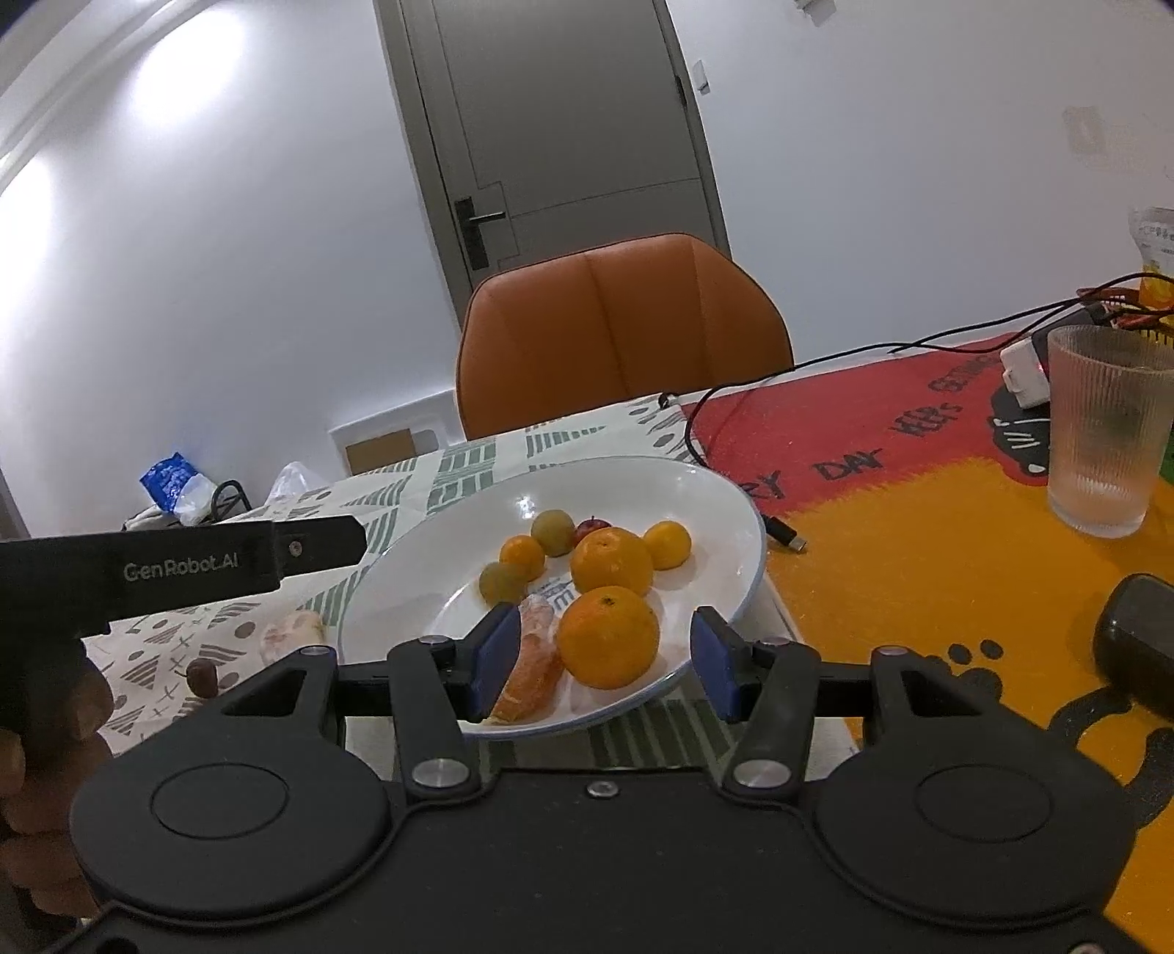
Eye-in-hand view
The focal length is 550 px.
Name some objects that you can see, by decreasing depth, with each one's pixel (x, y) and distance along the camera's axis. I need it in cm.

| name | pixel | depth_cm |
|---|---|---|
| blue plastic package | [165, 481] | 152.4 |
| brown leather chair | [548, 340] | 76.0 |
| white power adapter | [1025, 362] | 33.3 |
| green fruit | [554, 530] | 30.6 |
| black USB cable | [776, 528] | 29.4 |
| white bowl | [426, 583] | 29.2 |
| orange fruit | [524, 552] | 29.2 |
| green fruit | [499, 582] | 26.9 |
| orange fruit | [668, 544] | 26.6 |
| dark red fruit | [201, 674] | 25.5 |
| orange fruit | [610, 556] | 24.8 |
| orange fruit | [608, 637] | 20.3 |

